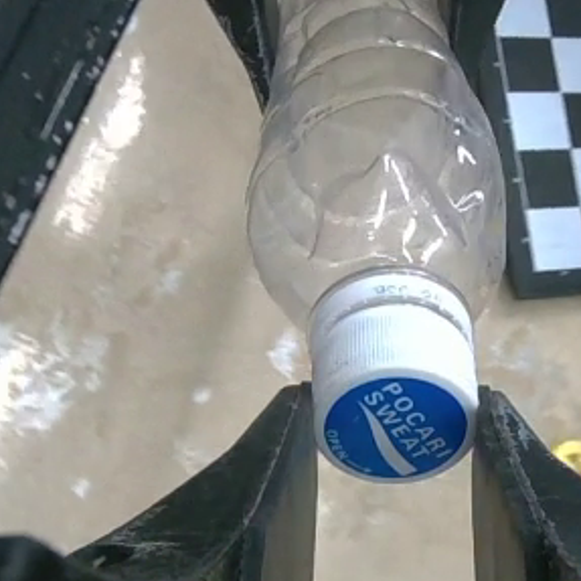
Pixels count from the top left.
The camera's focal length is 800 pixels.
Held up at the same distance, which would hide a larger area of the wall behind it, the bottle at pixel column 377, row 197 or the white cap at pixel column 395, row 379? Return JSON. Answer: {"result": "the bottle"}
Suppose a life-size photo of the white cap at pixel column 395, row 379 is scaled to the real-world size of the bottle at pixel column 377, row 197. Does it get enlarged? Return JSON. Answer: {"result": "yes"}
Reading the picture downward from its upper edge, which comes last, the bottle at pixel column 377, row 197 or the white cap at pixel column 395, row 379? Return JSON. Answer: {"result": "the white cap"}
